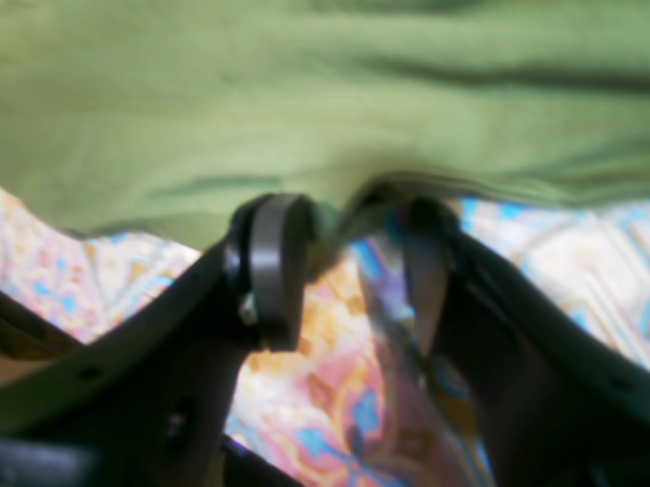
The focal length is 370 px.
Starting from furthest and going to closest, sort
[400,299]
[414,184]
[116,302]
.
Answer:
1. [116,302]
2. [400,299]
3. [414,184]

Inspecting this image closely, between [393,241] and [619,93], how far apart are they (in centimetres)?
8.1

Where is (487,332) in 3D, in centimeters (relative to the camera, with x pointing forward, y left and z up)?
(7.4, -3.4, -1.8)

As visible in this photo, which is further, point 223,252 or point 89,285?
point 89,285

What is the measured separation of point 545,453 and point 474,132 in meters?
0.083

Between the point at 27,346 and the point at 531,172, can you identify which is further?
the point at 27,346

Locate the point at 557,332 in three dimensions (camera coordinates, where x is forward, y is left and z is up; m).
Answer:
(0.062, -0.041, -0.016)

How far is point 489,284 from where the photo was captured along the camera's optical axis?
0.075 meters

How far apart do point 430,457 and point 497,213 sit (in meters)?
0.095

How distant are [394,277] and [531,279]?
0.161 ft

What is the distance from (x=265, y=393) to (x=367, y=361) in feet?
0.198

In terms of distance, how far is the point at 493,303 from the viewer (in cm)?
7.3

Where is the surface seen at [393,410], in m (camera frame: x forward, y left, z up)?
(0.146, -0.028, -0.067)

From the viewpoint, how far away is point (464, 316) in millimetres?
83

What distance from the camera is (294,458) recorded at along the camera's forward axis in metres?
0.173

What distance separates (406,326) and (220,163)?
99 mm

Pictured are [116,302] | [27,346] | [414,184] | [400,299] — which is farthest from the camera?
[27,346]

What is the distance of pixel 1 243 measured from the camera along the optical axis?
328 millimetres

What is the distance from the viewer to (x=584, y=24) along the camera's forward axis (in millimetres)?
88

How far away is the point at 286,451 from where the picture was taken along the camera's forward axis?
175 mm

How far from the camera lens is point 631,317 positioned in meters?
0.105

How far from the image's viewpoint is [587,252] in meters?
0.110

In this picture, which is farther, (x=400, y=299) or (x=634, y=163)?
(x=400, y=299)
